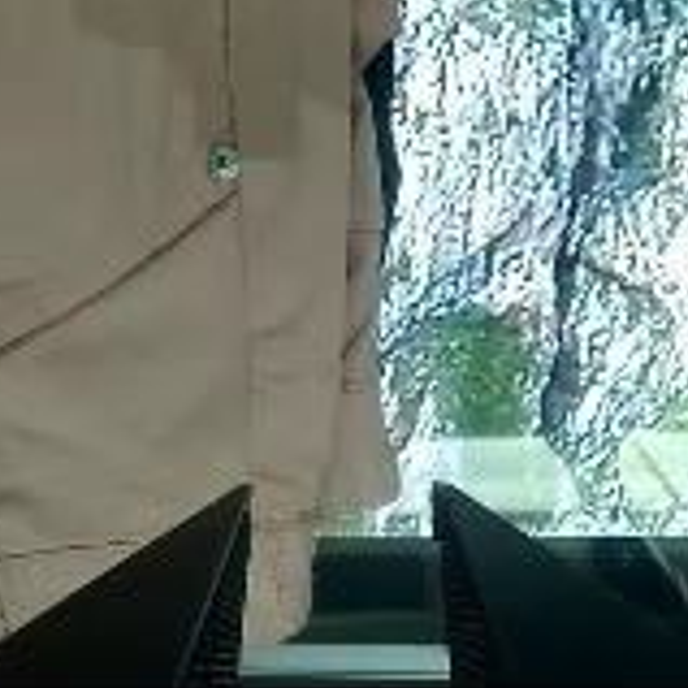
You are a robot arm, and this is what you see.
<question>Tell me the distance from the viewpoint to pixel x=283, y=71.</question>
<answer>9.7 inches</answer>
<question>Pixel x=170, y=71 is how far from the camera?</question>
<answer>9.9 inches</answer>
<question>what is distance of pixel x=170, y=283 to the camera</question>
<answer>10.5 inches</answer>
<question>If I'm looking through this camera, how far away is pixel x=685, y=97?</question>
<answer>10.3 inches</answer>
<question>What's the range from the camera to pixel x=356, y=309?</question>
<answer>10.6 inches</answer>
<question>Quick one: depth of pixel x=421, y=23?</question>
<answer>10.6 inches</answer>
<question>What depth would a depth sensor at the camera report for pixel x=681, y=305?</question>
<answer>10.9 inches</answer>
